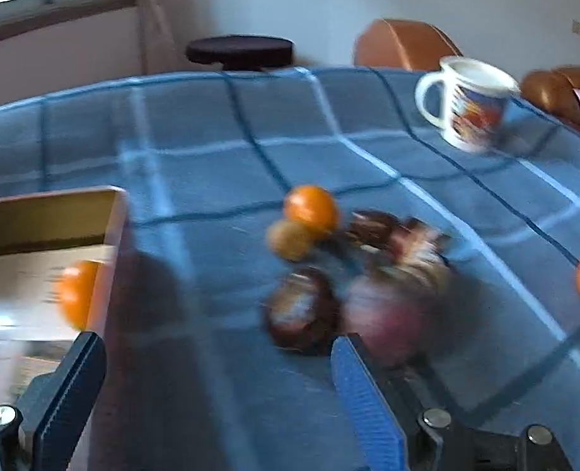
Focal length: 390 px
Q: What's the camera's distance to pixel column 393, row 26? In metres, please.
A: roughly 1.345 m
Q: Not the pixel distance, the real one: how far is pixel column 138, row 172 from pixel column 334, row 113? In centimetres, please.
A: roughly 23.5 cm
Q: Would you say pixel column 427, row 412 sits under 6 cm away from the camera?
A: nope
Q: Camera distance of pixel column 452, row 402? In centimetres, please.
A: roughly 17.3 cm
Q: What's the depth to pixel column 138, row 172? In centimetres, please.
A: roughly 32.3 cm
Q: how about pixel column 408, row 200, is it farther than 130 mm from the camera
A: yep
